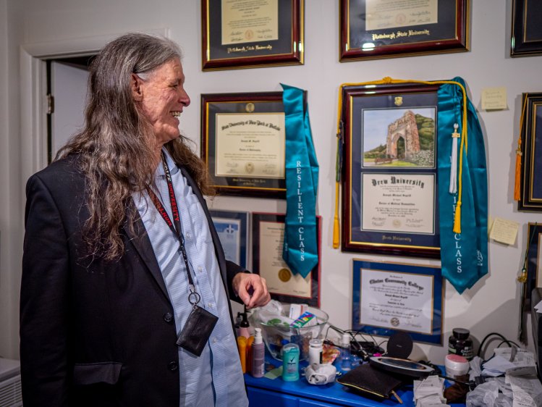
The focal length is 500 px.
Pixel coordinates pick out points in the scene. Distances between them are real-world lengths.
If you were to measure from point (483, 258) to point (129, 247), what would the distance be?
4.17ft

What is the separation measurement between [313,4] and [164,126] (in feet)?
3.20

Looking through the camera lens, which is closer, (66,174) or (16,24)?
(66,174)

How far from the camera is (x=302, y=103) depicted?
6.70 feet

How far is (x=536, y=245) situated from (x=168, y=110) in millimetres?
1338

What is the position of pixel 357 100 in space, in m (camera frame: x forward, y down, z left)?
(1.97, -0.41, -0.35)

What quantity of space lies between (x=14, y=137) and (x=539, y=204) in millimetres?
2496

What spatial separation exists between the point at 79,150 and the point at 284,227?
106cm

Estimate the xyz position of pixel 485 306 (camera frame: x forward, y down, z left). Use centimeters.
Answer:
(183, 38, -79)

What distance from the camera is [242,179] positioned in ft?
7.20

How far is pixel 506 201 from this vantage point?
179cm

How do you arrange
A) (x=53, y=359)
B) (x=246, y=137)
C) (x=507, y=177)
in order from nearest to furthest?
(x=53, y=359)
(x=507, y=177)
(x=246, y=137)

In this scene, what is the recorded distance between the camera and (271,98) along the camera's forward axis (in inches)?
82.7

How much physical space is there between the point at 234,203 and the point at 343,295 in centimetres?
62

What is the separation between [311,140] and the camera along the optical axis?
2.05 metres

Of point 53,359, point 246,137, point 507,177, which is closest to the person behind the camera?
point 53,359

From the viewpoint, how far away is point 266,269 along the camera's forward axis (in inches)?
86.4

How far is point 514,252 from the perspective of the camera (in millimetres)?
1784

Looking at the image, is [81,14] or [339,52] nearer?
[339,52]

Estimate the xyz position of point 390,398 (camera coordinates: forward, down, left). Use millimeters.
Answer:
(1652, 651, -398)

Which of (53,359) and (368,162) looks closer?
(53,359)

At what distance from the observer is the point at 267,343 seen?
1993mm

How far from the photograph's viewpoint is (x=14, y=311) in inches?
105
